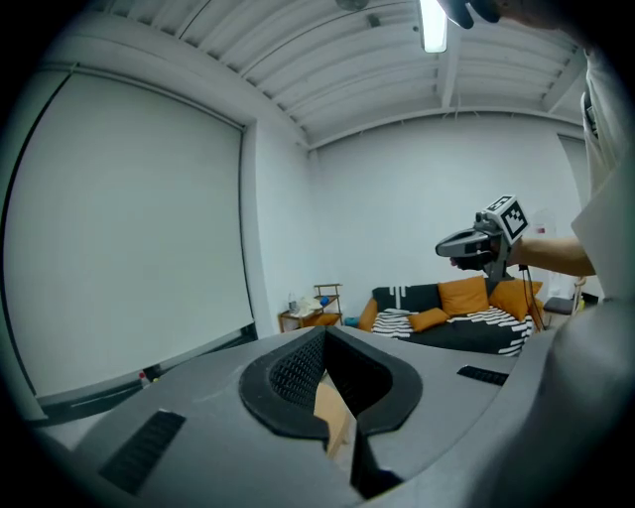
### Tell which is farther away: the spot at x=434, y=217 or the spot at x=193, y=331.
spot at x=434, y=217

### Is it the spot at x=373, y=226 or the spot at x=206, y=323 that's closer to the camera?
spot at x=206, y=323

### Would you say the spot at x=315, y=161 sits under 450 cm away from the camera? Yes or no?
yes

